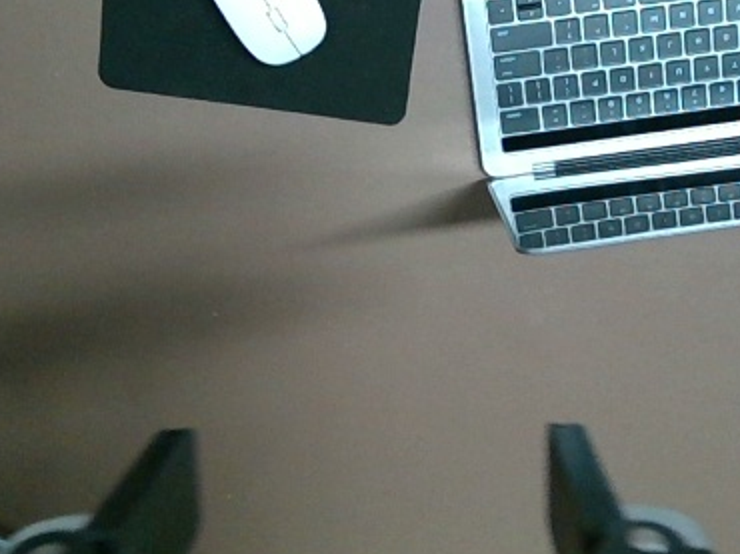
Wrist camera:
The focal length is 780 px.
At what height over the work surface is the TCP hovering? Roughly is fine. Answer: ~37 centimetres
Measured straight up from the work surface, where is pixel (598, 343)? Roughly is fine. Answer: ~0 centimetres
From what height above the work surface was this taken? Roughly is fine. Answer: ~52 centimetres
